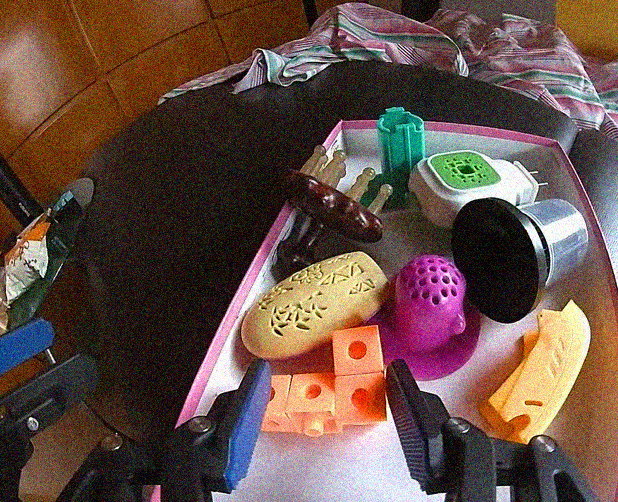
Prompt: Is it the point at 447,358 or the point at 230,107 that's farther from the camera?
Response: point at 230,107

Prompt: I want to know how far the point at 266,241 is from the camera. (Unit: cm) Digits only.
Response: 16.8

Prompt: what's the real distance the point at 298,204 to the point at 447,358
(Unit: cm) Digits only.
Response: 10.7

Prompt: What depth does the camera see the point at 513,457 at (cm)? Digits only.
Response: 5.5

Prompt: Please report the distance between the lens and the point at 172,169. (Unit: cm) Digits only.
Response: 35.5

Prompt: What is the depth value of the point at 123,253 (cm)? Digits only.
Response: 26.5

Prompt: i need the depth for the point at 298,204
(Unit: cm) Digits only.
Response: 16.0

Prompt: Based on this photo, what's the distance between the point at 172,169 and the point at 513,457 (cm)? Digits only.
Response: 41.1

